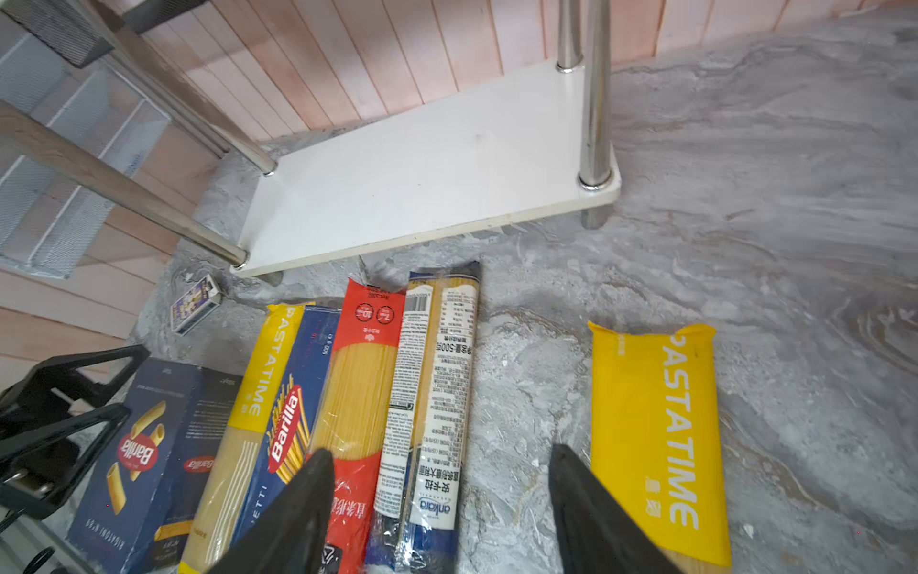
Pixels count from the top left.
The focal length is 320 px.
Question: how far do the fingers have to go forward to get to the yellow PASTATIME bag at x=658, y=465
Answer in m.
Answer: around 0.087 m

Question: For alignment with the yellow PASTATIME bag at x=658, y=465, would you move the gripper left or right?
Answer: right

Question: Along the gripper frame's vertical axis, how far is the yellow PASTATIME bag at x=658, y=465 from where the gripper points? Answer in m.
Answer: down by 0.127 m

